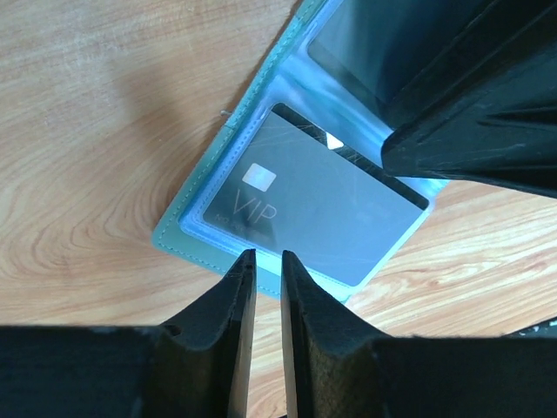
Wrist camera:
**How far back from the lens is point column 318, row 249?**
16.8 centimetres

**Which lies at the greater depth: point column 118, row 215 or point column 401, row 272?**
Point column 401, row 272

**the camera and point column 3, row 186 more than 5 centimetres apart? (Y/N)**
Y

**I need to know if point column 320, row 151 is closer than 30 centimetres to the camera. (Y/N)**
Y

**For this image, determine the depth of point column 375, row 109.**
14.7 centimetres

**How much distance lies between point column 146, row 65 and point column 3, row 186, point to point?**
6.7 centimetres

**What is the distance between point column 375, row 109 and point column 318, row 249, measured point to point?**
6.4 centimetres

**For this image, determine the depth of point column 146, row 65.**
12.4 centimetres

